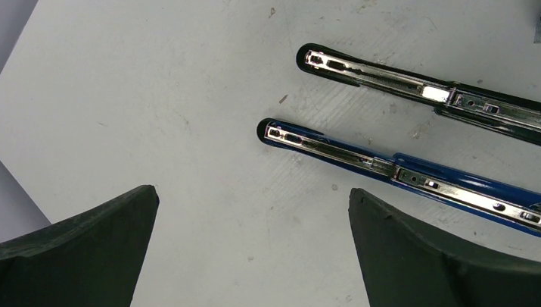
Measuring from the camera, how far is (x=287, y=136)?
0.336m

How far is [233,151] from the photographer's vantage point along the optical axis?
38.6cm

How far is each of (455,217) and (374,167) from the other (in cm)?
9.6

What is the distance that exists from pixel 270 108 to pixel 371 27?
13.0cm

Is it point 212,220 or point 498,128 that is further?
point 212,220

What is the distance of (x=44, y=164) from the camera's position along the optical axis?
1.596ft

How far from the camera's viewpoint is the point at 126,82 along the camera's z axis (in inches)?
16.54

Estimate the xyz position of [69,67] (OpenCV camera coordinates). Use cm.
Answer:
(-28.0, -12.0, 44.7)

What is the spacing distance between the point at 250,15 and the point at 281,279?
0.304 metres

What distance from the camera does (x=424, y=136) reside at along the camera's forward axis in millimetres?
319

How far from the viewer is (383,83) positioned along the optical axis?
300 mm

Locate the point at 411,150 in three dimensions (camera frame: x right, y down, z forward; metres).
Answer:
(0.139, -0.003, 0.325)

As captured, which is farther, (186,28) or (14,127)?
(14,127)

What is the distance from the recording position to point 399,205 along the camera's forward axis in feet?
1.102

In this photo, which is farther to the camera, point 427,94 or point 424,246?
point 427,94

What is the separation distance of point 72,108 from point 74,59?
0.067m

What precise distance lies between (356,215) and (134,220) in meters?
0.090

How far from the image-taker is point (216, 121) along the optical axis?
15.25 inches

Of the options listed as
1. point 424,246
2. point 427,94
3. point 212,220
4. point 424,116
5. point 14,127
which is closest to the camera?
point 424,246

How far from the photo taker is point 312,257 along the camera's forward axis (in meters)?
0.373

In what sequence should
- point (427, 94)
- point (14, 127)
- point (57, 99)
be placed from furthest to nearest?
point (14, 127) > point (57, 99) > point (427, 94)

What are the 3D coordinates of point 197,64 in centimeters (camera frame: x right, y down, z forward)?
(-8.6, -10.5, 38.5)

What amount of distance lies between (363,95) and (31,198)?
0.529 metres
